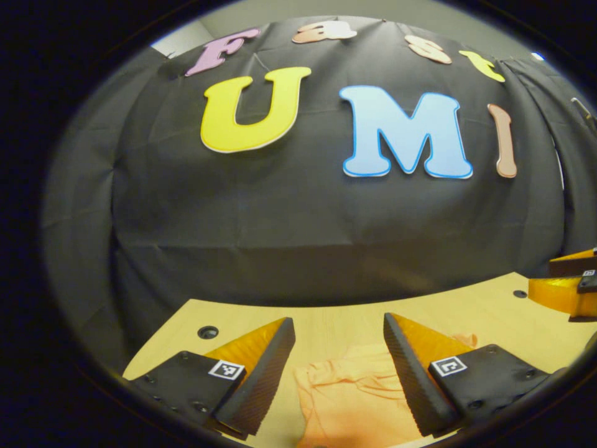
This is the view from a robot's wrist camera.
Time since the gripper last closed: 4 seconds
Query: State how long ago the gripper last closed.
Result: 4 seconds ago
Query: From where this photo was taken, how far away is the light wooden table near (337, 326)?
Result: around 392 millimeters
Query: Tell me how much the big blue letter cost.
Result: Can't tell its price from a photo.
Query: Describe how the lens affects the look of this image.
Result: It's a wide fisheye view with curved lines and dark, vignetted corners.
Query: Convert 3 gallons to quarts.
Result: 12 quarts
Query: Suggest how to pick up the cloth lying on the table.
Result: Pinch a raised fold and lift gently.
